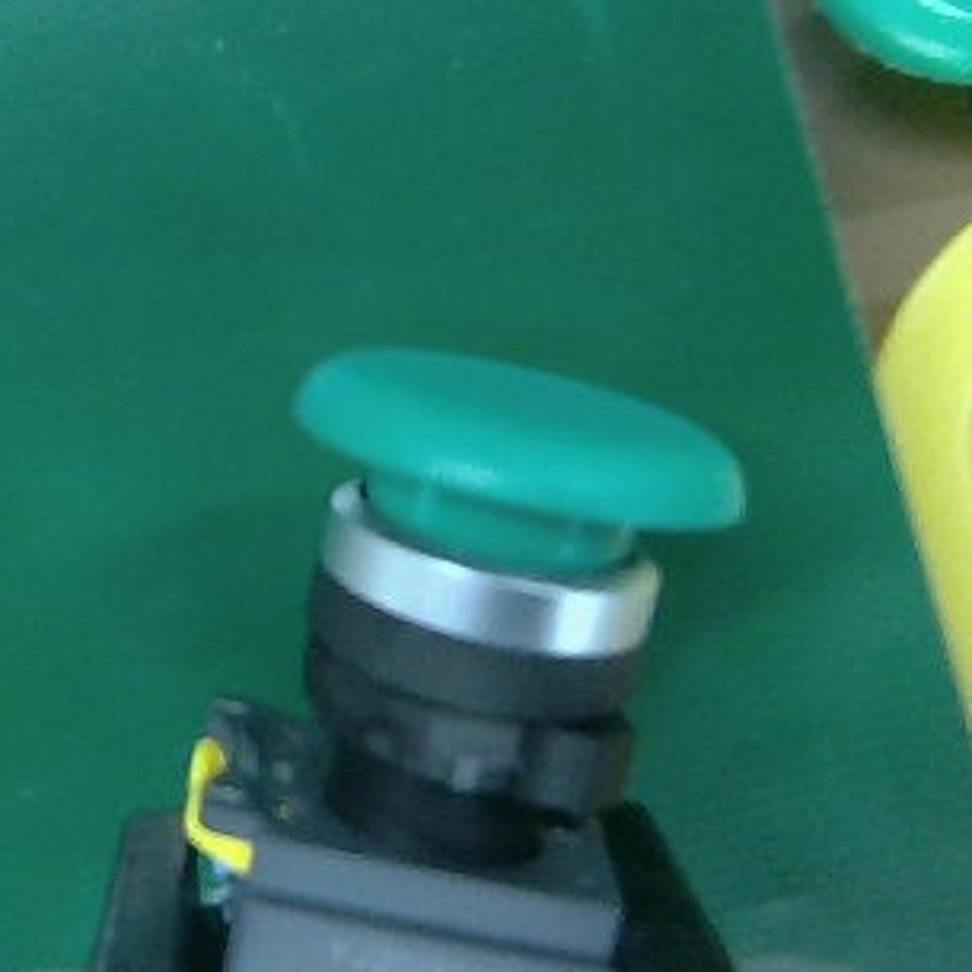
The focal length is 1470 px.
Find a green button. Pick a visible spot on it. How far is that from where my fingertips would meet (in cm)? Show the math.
Where the fingertips would meet: pixel (386, 907), depth ≈ 16.0 cm
Green button: pixel (505, 466), depth ≈ 12.9 cm
Forward = object depth - fingertip depth = 12.9 - 16.0 = -3.1 cm
Right of the fingertips ≈ 0.8 cm
Down from the fingertips ≈ -5.0 cm
Straight-line distance = √(forward² + right² + down²) = √((-3.1)² + 0.8² + (-5.0)²) = 5.9 cm
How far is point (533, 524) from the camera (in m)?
0.131
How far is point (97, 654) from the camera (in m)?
0.169
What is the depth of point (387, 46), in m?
0.158
